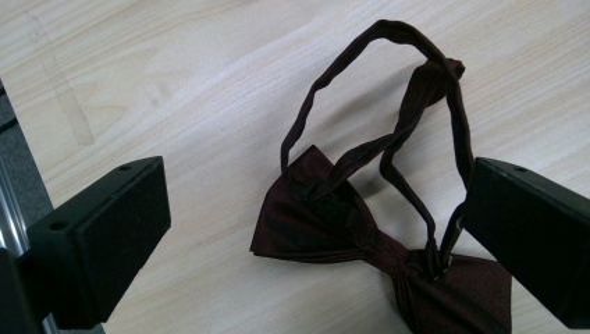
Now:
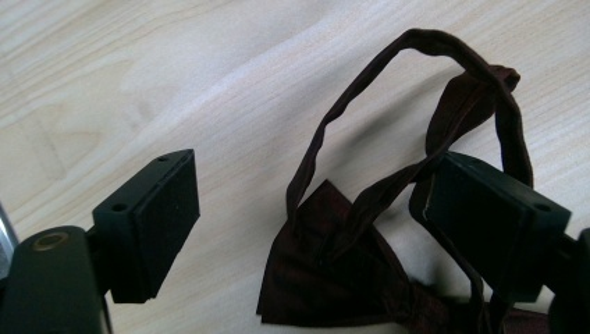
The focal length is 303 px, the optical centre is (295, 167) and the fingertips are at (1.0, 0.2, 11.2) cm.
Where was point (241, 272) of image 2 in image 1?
[240, 223]
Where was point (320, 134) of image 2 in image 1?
[309, 98]
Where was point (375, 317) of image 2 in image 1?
[347, 252]
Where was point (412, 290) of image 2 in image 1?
[378, 232]
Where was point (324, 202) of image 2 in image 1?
[311, 162]
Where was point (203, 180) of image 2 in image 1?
[210, 147]
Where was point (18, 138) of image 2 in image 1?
[56, 110]
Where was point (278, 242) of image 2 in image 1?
[272, 193]
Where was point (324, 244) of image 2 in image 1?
[309, 191]
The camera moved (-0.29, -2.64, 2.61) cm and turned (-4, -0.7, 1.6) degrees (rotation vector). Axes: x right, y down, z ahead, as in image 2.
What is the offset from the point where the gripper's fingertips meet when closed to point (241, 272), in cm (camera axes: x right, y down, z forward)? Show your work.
In image 1: (240, 223)
Lens distortion: small
With the camera's turn undone = (240, 223) rotated by (4, 0.7, -1.6) degrees = (246, 203)
Shift in y = 203 - 272 = -69 px
Pixels from centre = 203 - 167 = 36 px
Depth = (focal length * move down - pixels from centre * move ahead) / shift = (303 * (-2.64) - 36 * 2.61) / (-69) = (-799.92 - 93.96) / (-69) = -893.88 / (-69) = 13.0 cm
Right of the camera = (x - centre x) * depth / focal length = (241 - 295) * 13.0 / 303 = -2.3 cm
Down from the camera = (y - centre y) * depth / focal length = (272 - 167) * 13.0 / 303 = 4.5 cm
From the fingertips = (right, down, depth) - fingertips = (-2.3, 4.5, 13.0) - (1.0, 0.2, 11.2) = (-3.3, 4.3, 1.8) cm
Would the fingertips close on that exact spot? no
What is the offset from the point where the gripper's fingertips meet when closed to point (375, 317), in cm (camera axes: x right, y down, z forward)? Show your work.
In image 1: (347, 252)
Lens distortion: small
With the camera's turn undone = (347, 252) rotated by (4, 0.7, -1.6) degrees = (352, 228)
Shift in y = 228 - 317 = -89 px
Pixels from centre = 228 - 167 = 61 px
Depth = (focal length * move down - pixels from centre * move ahead) / shift = (303 * (-2.64) - 61 * 2.61) / (-89) = (-799.92 - 159.21) / (-89) = -959.13 / (-89) = 10.8 cm
Right of the camera = (x - centre x) * depth / focal length = (375 - 295) * 10.8 / 303 = 2.9 cm
Down from the camera = (y - centre y) * depth / focal length = (317 - 167) * 10.8 / 303 = 5.3 cm
From the fingertips = (right, down, depth) - fingertips = (2.9, 5.3, 10.8) - (1.0, 0.2, 11.2) = (1.9, 5.1, -0.4) cm
Would the fingertips close on that exact spot? no
